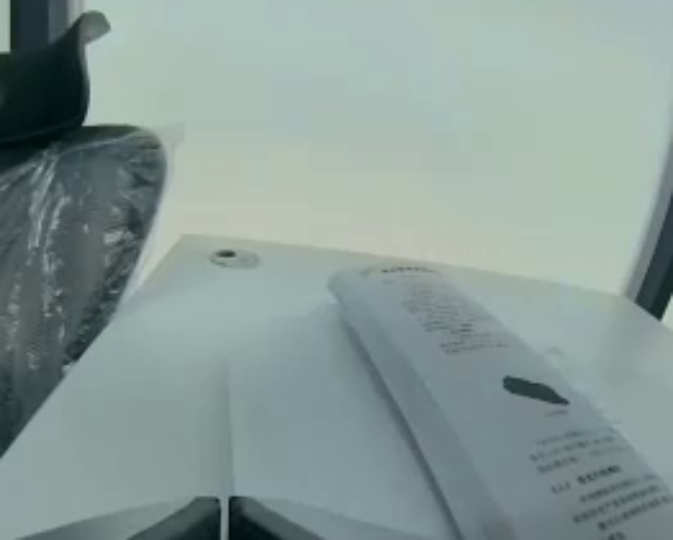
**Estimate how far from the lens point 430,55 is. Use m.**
0.885 m

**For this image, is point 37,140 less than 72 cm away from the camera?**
Yes

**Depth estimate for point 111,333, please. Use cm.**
30.9 cm

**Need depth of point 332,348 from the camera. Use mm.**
358 mm

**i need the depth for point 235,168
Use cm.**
91.0 cm

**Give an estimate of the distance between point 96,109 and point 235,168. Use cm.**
37.9 cm

